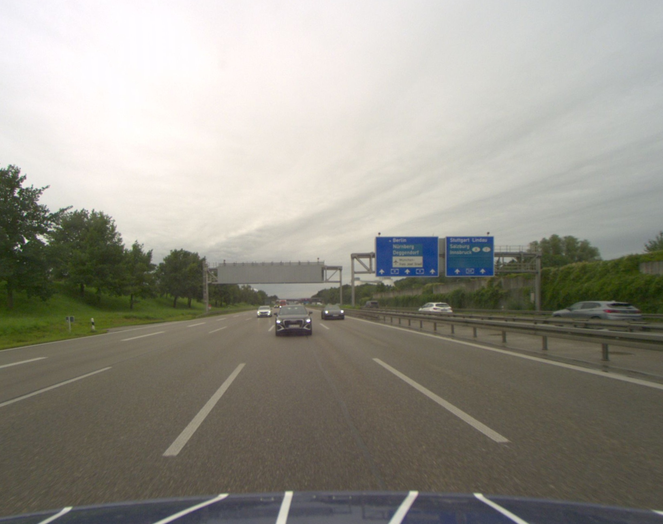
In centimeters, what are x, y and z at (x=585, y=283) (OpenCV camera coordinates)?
(2988, 291, 4810)

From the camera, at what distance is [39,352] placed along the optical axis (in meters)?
13.4

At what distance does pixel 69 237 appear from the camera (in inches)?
1796

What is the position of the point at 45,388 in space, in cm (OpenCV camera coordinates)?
(-626, 271, 711)

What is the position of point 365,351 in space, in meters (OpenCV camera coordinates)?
(1.03, 2.93, 11.99)

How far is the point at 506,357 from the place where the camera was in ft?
33.8

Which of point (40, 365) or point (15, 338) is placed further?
point (15, 338)

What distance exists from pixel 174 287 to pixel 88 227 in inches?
1177

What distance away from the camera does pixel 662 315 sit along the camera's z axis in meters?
17.1

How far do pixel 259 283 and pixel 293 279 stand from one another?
638 cm

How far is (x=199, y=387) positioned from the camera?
7.12 meters

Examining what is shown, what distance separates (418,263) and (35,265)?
4502cm

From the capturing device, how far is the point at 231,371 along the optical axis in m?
8.86

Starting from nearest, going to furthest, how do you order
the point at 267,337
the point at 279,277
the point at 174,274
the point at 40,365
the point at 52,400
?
the point at 52,400, the point at 40,365, the point at 267,337, the point at 279,277, the point at 174,274

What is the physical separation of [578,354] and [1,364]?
57.2ft

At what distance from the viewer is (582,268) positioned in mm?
50340

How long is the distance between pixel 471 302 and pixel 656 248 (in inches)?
1383

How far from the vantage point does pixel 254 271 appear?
209 feet

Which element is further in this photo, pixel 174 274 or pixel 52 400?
pixel 174 274

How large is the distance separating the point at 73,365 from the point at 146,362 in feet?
7.54

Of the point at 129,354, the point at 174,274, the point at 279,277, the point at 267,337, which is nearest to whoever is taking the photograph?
the point at 129,354

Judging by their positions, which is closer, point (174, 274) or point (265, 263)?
point (265, 263)

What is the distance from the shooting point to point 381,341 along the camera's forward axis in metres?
14.8
